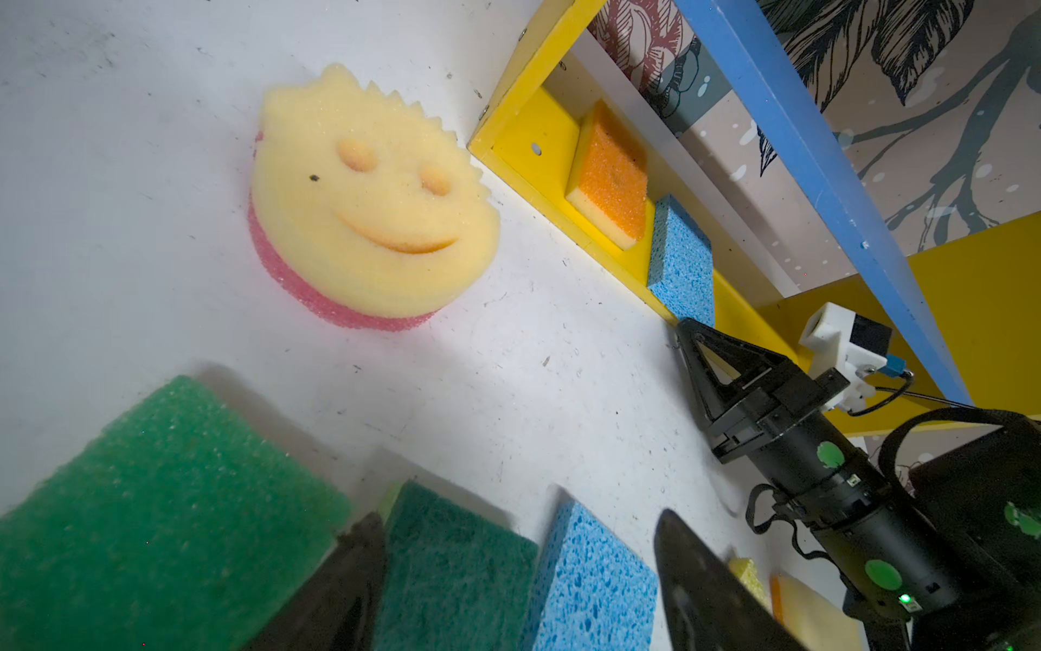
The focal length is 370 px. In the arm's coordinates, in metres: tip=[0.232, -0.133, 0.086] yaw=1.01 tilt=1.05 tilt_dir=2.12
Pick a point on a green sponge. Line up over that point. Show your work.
Green sponge: at (450, 563)
Going straight down, the gripper lands at: (415, 520)
Error right in the image ≈ 0.016 m
Error up in the image ≈ -0.015 m
Image right, in the arm's axes = (cos(yaw), sin(yaw)) = (cos(1.01), sin(1.01)) = (0.532, 0.847)
Image up, in the arm's axes = (-sin(yaw), cos(yaw)) = (-0.847, 0.532)
Move = error right * image right + error up * image up = 0.016 * (0.532, 0.847) + (-0.015) * (-0.847, 0.532) = (0.021, 0.006) m
Goal = tip + move = (0.232, -0.133) + (0.021, 0.006) = (0.253, -0.127) m
Distance to move = sqrt(0.021^2 + 0.006^2) = 0.022 m
Lined up already (within 0.02 m)? 0.022 >= 0.02, so no
